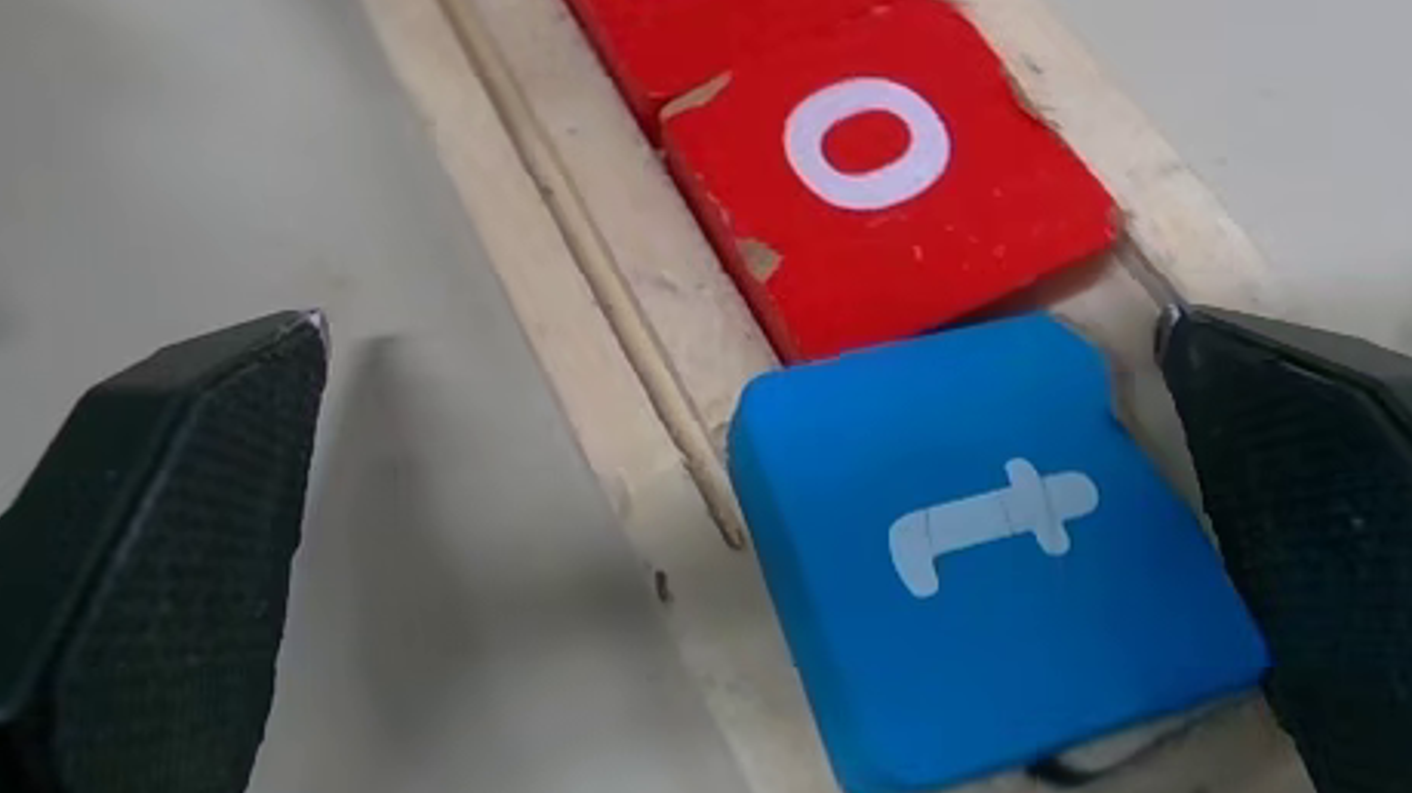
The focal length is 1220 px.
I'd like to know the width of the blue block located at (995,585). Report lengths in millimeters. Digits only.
29
